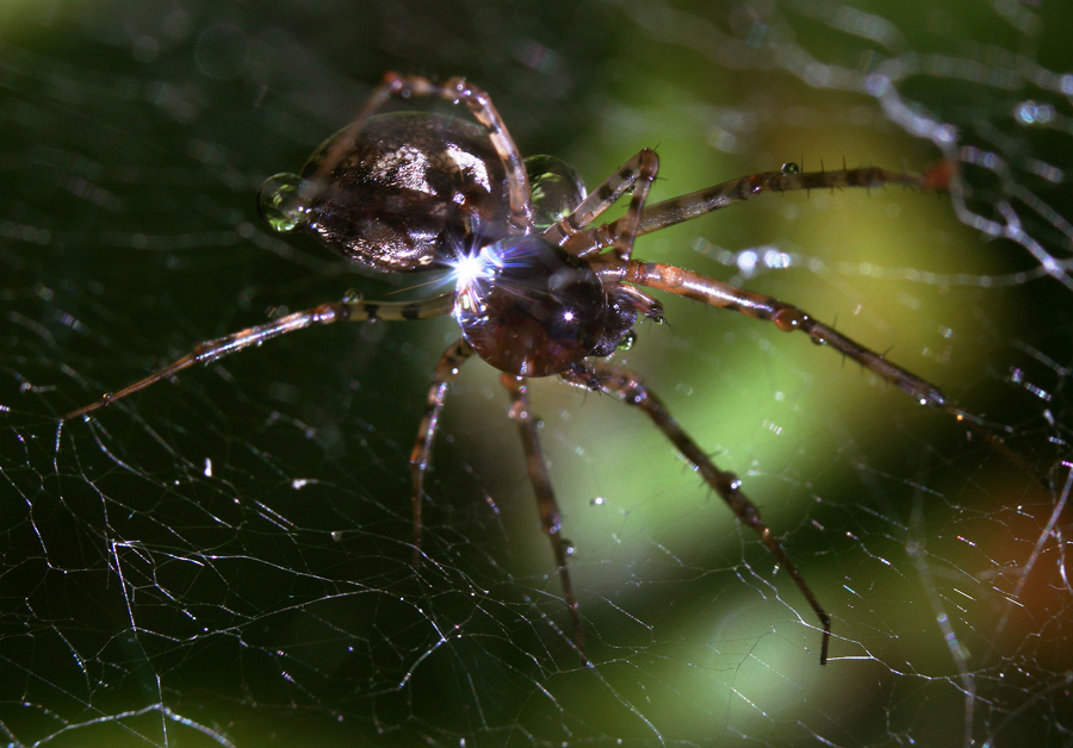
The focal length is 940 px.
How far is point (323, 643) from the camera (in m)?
0.01
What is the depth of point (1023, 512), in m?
0.01
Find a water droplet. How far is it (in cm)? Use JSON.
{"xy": [553, 188], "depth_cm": 1.6}
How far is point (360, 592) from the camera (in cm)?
1.3
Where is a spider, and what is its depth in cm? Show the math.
Position in the image: (528, 274)
Edges: (264, 188), (979, 424)
Size in pixels = √((979 - 264)² + (424 - 188)²) = 753 px
Physical size ≈ 1.2 cm
Depth = focal length × physical size / size in pixels = 940 × 1.2 / 753 = 1.5 cm
